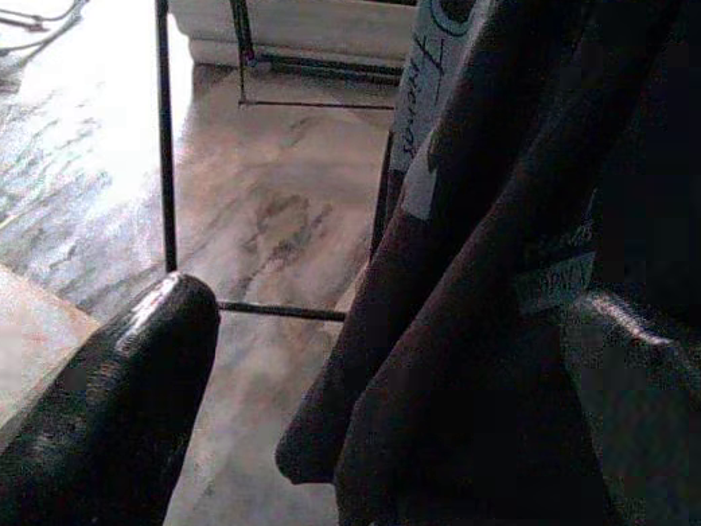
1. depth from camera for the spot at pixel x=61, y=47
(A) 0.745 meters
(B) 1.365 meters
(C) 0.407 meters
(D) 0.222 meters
(B)
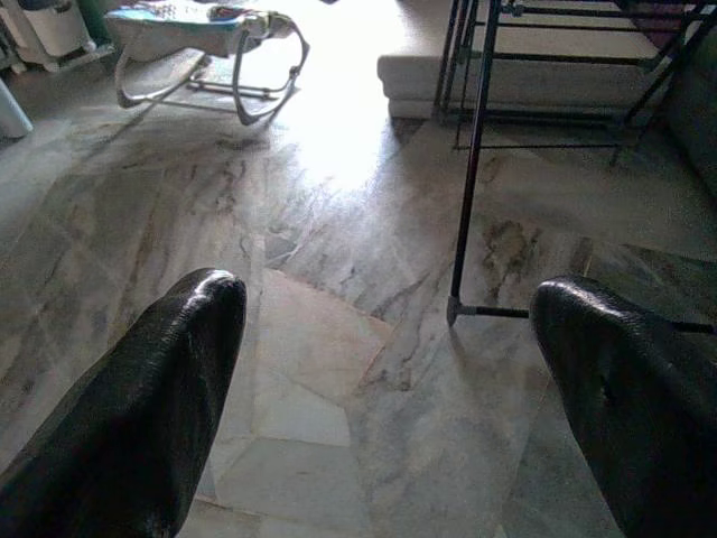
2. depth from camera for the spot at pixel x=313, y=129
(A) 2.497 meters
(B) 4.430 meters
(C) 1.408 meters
(C)
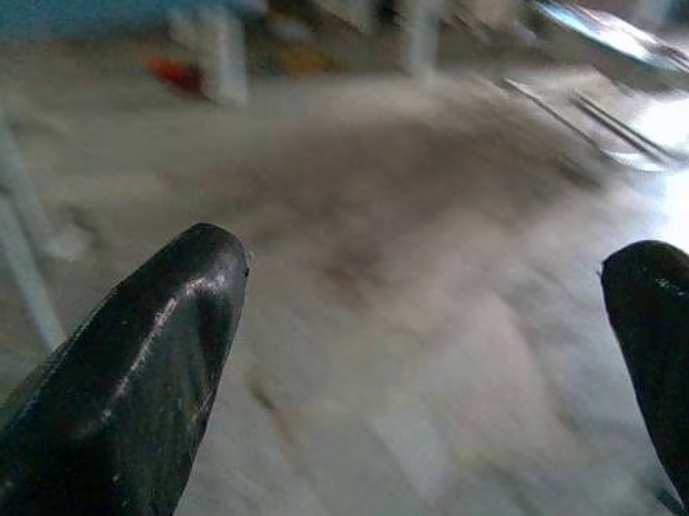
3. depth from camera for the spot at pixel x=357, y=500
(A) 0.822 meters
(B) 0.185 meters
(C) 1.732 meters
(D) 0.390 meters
(A)
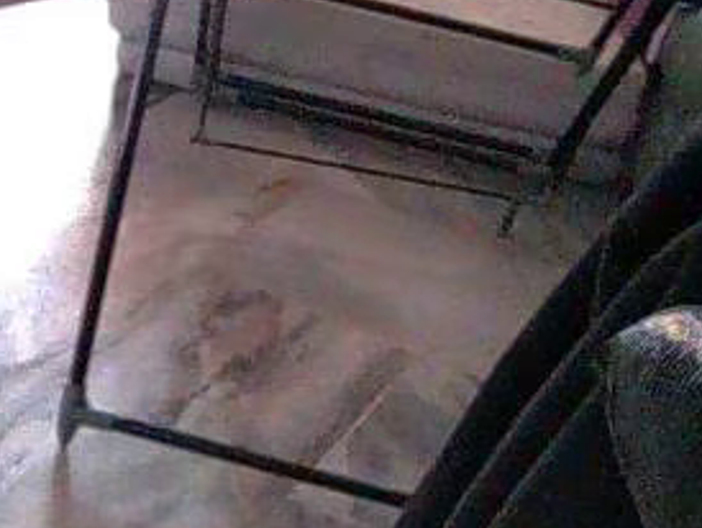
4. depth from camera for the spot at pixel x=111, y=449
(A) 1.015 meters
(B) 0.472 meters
(A)
